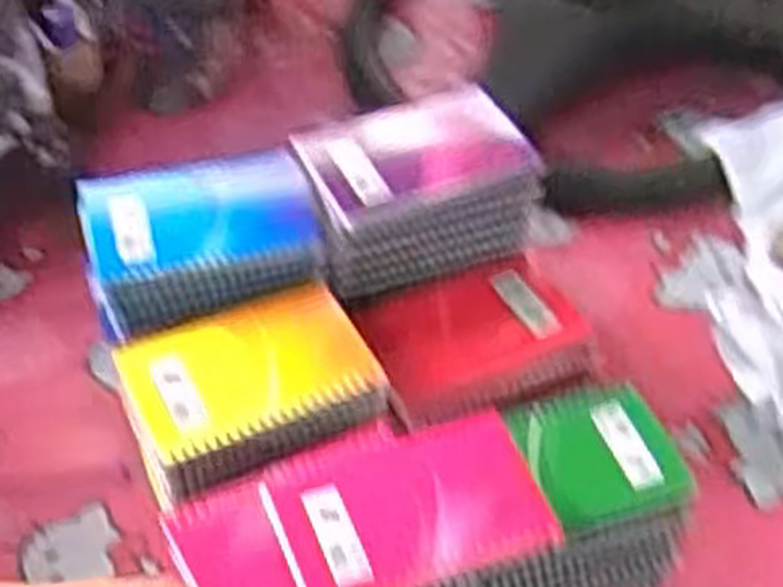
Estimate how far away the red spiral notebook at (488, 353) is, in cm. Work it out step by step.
Edges: (386, 377), (583, 314)
Physical size ≈ 12.8 cm
Size in the image = √((583 − 386)² + (377 − 314)²) = 207 px
Focal length ≈ 1160 px
Depth = focal length × physical size ÷ size in the image = 1160 × 12.8 ÷ 207 = 71.7 cm
